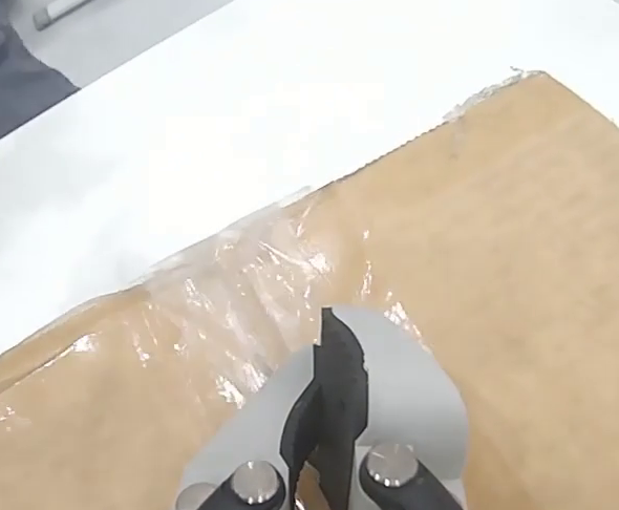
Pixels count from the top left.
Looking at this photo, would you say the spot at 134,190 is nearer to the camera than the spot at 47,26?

yes

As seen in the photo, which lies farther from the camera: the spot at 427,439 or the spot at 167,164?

the spot at 167,164

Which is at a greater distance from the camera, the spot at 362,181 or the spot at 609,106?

the spot at 609,106

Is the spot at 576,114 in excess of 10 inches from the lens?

no

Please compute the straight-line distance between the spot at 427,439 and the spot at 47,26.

80.9 inches

